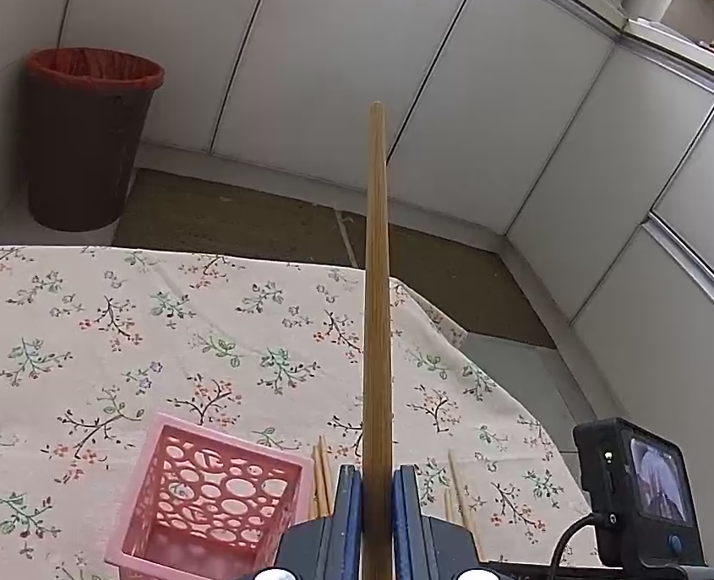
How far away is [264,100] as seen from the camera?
107.6 cm

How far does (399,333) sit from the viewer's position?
1.681 ft

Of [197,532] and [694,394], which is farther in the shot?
[694,394]

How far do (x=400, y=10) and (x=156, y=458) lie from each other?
104.6 centimetres

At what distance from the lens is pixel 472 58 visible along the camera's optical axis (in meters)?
1.085

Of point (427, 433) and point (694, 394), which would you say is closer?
point (427, 433)

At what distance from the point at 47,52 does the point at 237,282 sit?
722mm

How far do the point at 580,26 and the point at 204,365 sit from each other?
1163 mm

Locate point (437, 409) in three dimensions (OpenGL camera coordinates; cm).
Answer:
(7.1, -10.6, -45.1)

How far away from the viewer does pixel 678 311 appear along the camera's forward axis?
2.740 feet

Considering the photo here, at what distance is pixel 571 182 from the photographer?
1.187m

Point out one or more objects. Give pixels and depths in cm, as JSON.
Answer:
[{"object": "pink basket", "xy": [204, 522], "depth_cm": 25.9}]

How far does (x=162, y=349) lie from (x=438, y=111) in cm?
96.3

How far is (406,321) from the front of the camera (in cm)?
52.5

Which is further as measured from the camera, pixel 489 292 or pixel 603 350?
pixel 489 292

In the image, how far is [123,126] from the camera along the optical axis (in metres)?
0.809

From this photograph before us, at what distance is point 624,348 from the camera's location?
3.111 feet

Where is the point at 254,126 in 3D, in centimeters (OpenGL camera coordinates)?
(-22.7, 36.9, -111.2)
